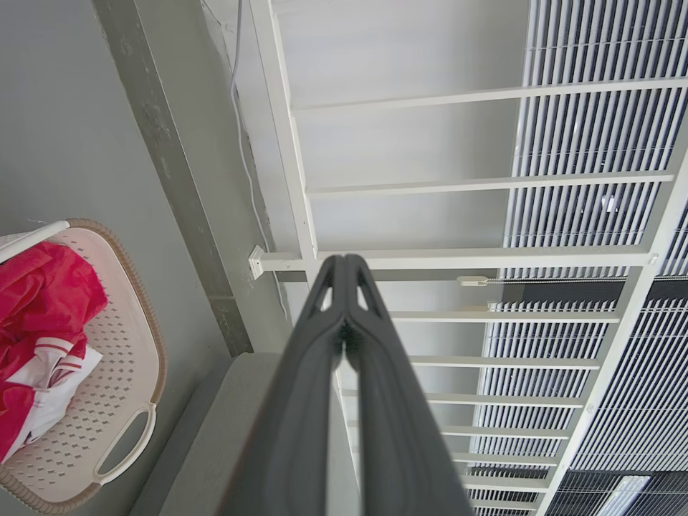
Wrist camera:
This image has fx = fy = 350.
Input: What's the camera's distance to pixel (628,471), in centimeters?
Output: roughly 135.8 centimeters
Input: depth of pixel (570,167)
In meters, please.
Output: roughly 0.730 meters
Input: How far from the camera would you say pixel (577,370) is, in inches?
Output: roughly 41.1 inches
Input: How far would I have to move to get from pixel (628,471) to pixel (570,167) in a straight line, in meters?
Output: roughly 1.360 meters
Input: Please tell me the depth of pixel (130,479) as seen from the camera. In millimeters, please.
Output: roughly 585 millimeters
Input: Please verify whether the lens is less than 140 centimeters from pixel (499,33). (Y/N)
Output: Y
